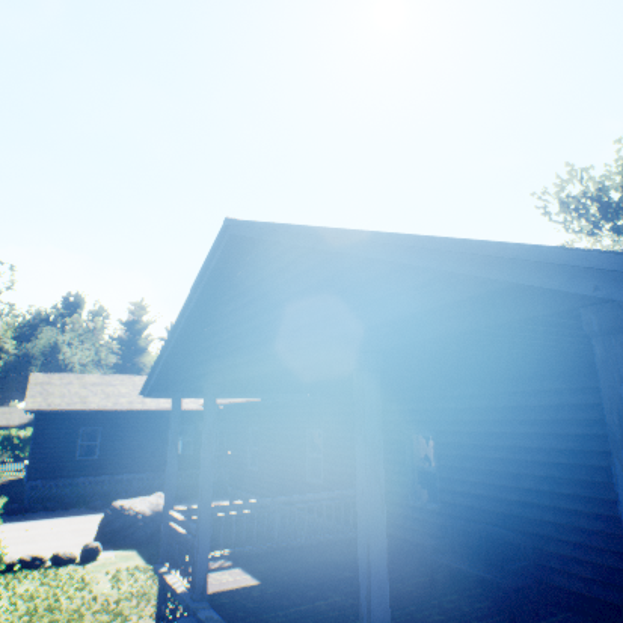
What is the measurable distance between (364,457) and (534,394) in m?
5.38

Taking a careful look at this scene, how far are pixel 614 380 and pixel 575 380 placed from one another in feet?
20.0

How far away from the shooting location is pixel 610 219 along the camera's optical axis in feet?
76.5

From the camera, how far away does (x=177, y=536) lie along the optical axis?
33.3ft

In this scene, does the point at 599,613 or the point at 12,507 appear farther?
the point at 12,507

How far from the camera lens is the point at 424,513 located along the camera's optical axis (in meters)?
10.9

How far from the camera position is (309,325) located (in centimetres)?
578

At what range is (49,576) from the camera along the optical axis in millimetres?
13656

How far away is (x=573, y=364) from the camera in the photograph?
6097 mm

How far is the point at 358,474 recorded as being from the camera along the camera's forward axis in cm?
466

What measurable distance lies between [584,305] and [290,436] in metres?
15.0

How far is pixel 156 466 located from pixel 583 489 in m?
25.0

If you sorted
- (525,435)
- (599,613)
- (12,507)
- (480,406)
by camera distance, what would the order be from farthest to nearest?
(12,507) > (480,406) > (525,435) > (599,613)

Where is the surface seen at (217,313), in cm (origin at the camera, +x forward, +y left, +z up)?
(901, 170, 0)

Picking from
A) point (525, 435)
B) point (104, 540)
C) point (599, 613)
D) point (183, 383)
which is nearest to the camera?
point (599, 613)

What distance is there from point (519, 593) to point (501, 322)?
7.31 metres

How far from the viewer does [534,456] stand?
28.2 feet

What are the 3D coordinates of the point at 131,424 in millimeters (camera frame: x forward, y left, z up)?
(28184, 9938, -6195)

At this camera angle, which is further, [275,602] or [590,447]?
[275,602]

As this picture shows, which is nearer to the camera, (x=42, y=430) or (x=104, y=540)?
(x=104, y=540)

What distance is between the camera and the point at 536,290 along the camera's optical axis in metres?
3.06

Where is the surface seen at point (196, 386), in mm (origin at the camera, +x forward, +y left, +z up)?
(9676, 2200, -1429)

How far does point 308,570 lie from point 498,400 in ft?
16.5
